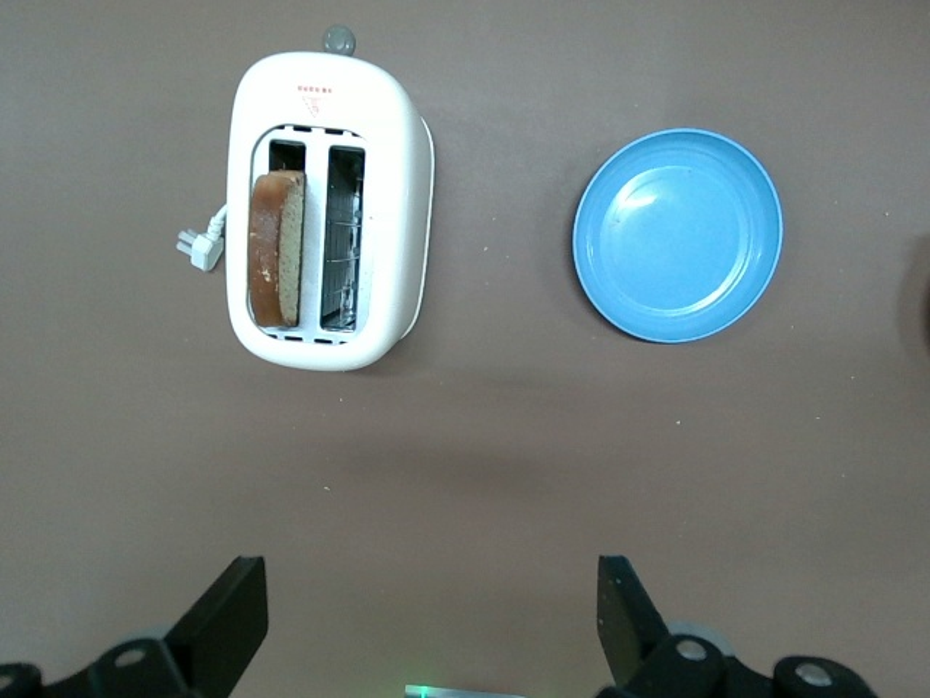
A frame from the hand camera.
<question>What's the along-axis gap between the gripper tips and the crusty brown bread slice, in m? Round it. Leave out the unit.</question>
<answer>0.19</answer>
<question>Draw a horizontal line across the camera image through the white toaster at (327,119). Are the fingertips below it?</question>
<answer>yes</answer>
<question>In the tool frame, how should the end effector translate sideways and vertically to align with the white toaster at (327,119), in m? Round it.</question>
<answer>left: 0.09 / up: 0.20</answer>
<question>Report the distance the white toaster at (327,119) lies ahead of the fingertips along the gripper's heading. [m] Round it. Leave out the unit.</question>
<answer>0.24</answer>
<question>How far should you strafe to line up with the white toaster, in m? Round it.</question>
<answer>left: 0.09</answer>
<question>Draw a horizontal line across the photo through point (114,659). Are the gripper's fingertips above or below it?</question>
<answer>above</answer>
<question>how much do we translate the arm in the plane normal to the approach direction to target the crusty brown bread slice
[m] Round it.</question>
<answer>left: 0.11 / up: 0.13</answer>
